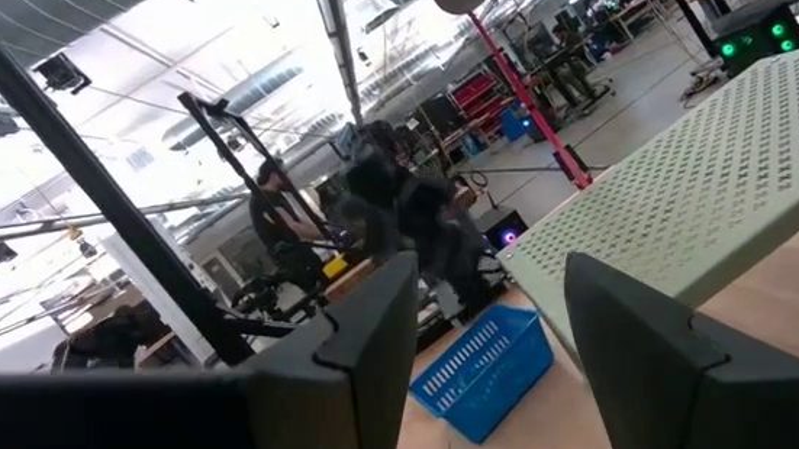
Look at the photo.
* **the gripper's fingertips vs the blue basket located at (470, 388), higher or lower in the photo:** higher
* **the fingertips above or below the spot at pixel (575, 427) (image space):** above
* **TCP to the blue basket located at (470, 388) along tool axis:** 0.274 m
